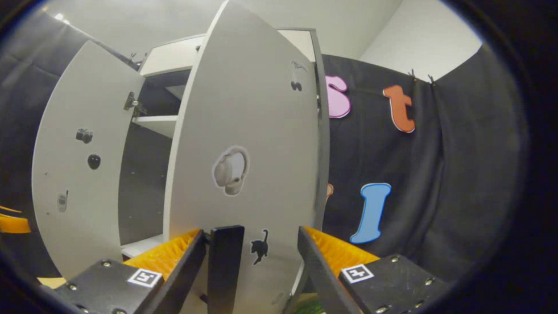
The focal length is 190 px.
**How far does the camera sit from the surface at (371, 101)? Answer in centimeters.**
71.5 centimeters

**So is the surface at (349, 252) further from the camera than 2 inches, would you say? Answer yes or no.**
yes

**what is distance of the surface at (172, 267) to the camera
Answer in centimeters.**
7.7 centimeters

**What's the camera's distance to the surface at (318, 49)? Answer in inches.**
14.8 inches

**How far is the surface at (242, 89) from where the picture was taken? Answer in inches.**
7.5 inches

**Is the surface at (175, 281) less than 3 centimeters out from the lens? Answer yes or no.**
no

